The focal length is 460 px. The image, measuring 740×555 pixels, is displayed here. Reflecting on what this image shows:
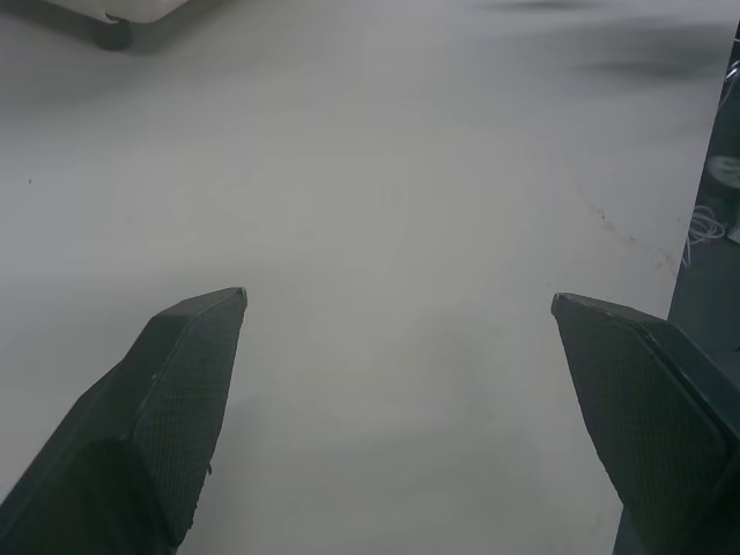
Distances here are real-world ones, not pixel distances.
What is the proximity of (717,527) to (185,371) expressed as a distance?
0.075 m

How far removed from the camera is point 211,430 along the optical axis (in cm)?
7.9

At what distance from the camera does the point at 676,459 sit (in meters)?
0.061

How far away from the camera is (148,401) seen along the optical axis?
5.9 centimetres

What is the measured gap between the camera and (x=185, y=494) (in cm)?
6.8

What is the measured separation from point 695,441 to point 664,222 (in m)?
0.182

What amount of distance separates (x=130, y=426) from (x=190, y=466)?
18mm

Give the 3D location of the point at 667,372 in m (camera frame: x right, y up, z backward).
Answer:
(0.042, -0.013, -0.064)

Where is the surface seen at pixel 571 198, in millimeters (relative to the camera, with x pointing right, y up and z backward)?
(92, 37, -207)

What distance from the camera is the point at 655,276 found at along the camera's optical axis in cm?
18.7

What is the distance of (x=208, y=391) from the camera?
0.078 metres

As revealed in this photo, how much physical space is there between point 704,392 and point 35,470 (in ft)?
0.278

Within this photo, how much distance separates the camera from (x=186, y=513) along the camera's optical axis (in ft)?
0.225

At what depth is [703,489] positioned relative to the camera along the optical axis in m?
0.058

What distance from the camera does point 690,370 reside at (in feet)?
0.208

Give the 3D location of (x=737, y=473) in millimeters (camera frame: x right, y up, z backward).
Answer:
(44, -23, -54)
